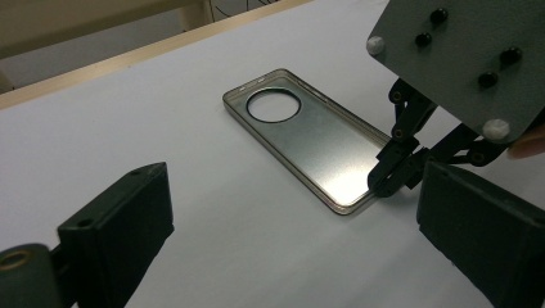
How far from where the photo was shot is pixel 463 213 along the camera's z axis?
7.0cm

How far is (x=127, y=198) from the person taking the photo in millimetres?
63

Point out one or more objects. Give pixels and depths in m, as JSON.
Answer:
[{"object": "phone case", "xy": [309, 136], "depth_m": 0.245}]

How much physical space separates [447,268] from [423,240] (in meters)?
0.02

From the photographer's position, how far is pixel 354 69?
12.44 inches

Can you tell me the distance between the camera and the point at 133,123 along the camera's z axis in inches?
10.70

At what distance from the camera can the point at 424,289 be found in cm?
15.3

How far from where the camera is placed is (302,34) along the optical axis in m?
0.39

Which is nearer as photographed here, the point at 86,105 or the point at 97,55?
the point at 86,105

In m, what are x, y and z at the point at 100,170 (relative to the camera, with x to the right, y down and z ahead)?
(-0.142, 0.013, 0.230)

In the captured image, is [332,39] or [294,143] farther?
[332,39]

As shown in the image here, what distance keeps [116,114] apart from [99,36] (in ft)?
7.63

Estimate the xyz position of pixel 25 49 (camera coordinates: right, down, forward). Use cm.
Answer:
(-111.2, -47.4, 124.7)

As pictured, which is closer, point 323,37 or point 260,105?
point 260,105

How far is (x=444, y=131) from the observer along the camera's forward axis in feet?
0.78

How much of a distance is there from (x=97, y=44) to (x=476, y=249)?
8.209ft

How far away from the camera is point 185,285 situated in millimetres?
161

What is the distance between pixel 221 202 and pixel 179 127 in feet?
0.33
